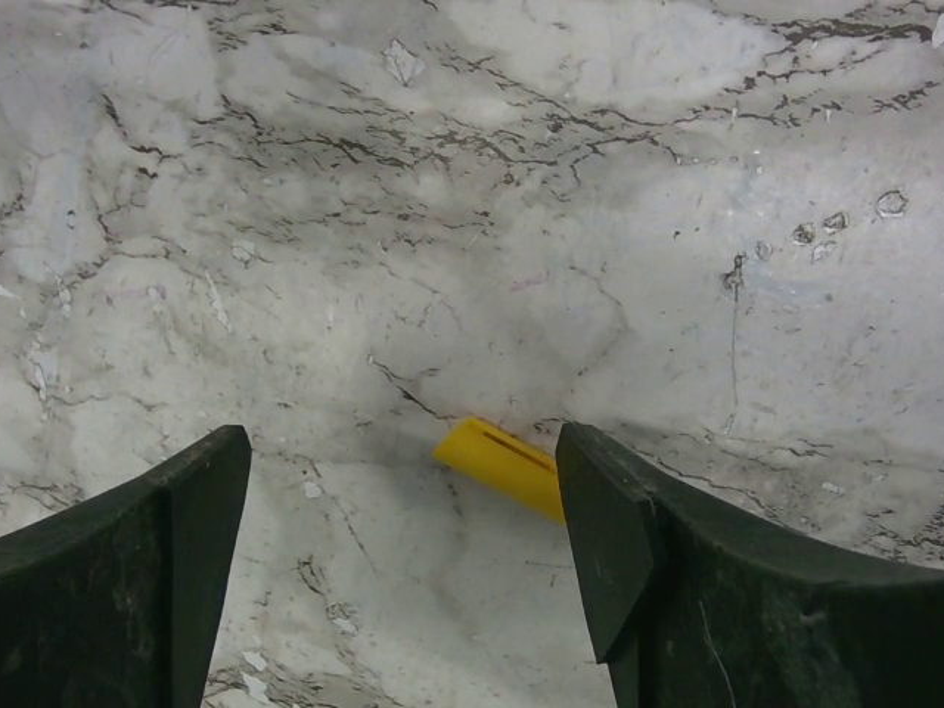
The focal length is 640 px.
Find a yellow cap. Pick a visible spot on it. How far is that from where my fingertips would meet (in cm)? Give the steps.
Where the fingertips would meet: at (404, 437), depth ≈ 14.9 cm
Yellow cap: at (500, 465), depth ≈ 17.2 cm
Forward = object depth - fingertip depth = 17.2 - 14.9 = 2.3 cm
Right of the fingertips ≈ 2.5 cm
Down from the fingertips ≈ 1.0 cm
Total distance = √(forward² + right² + down²) = √(2.3² + 2.5² + 1.0²) = 3.5 cm
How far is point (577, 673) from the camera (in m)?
0.184
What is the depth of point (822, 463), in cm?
15.7
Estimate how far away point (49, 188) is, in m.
0.198
